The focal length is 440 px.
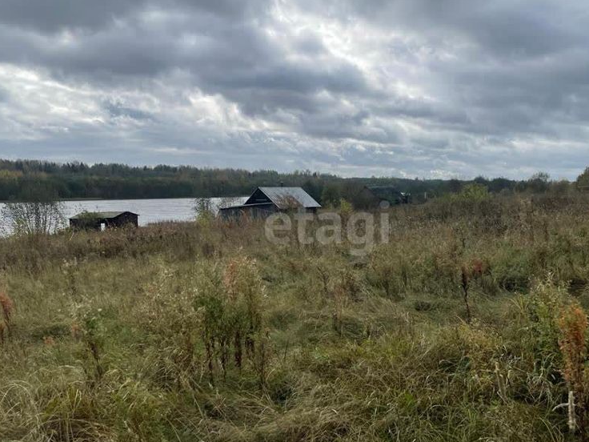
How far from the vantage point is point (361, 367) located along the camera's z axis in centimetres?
336

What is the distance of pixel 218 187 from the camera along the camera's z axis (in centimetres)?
6100

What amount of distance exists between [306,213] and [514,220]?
851 cm

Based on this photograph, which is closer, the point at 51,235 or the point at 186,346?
the point at 186,346

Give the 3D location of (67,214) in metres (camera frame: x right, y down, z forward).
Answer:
(-15.02, -0.38, 30.29)

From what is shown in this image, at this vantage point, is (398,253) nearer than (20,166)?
Yes

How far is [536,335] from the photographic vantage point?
319 centimetres

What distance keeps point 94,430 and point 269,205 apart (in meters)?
33.2

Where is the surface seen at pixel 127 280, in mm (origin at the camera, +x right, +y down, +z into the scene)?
(-2981, 1078, 8078)

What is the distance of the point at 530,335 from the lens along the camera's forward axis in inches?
126

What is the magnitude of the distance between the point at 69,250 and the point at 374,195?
26.6 m

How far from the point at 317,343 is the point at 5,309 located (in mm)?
3271

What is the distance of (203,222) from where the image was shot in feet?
51.0

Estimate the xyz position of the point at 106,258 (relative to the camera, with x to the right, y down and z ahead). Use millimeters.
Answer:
(-4726, 947, 11385)

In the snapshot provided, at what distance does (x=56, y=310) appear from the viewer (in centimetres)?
616

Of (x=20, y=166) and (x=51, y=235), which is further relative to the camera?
(x=20, y=166)

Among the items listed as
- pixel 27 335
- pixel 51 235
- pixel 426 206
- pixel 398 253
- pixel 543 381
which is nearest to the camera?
pixel 543 381

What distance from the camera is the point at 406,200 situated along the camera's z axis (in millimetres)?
37991

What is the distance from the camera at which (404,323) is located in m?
4.51

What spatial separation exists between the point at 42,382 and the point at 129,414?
3.75 ft

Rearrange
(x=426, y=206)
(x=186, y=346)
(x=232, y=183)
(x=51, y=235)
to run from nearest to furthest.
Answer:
(x=186, y=346) < (x=51, y=235) < (x=426, y=206) < (x=232, y=183)

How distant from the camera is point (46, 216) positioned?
91.5 feet

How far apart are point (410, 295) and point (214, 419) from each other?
12.0ft
